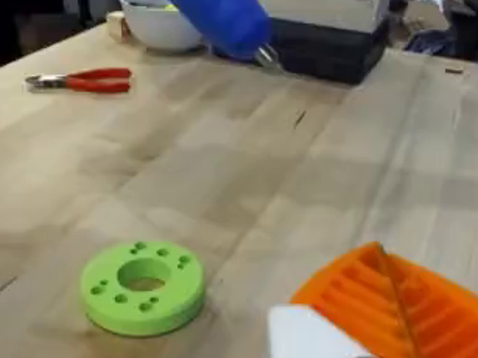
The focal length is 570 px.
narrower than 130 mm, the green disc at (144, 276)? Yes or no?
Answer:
yes
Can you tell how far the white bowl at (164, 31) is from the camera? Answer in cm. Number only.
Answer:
81.7
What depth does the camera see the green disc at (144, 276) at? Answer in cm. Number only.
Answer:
42.6
